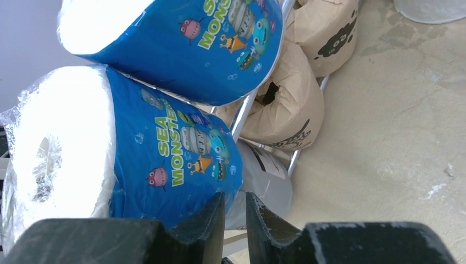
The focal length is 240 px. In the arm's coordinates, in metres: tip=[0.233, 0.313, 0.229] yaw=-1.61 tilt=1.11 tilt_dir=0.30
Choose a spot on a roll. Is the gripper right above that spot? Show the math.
Roll: pixel (122, 154)
Going straight down, the gripper lands at: (323, 196)
Offset right in the picture ≈ -0.010 m
Offset up in the picture ≈ 0.015 m
Picture right, in the arm's axes = (cos(yaw), sin(yaw)) = (cos(-1.61), sin(-1.61)) = (-0.039, -0.999)
Picture up, in the arm's axes = (-sin(yaw), cos(yaw)) = (0.999, -0.039)
Move = offset right × picture right + offset up × picture up = -0.010 × (-0.039, -0.999) + 0.015 × (0.999, -0.039) = (0.015, 0.009) m
New position = tip + move = (0.233, 0.313) + (0.015, 0.009) = (0.248, 0.322) m
Length of the move = √(0.015² + 0.009²) = 0.017 m
Lined up (within 0.02 m)? 0.017 < 0.02, so yes
